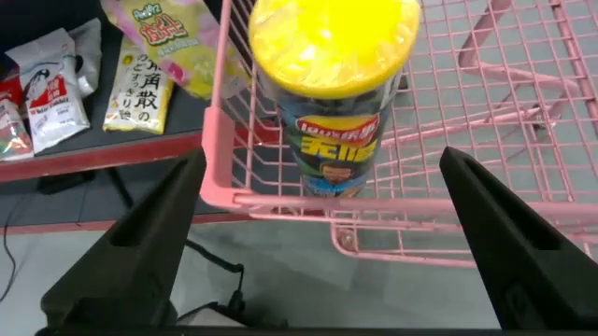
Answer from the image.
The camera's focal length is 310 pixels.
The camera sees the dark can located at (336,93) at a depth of 12 centimetres.
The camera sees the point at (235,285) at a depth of 100 centimetres.
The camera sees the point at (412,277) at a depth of 84 centimetres.
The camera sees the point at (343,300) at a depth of 88 centimetres.
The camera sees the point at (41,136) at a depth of 59 centimetres.
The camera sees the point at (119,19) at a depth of 42 centimetres.
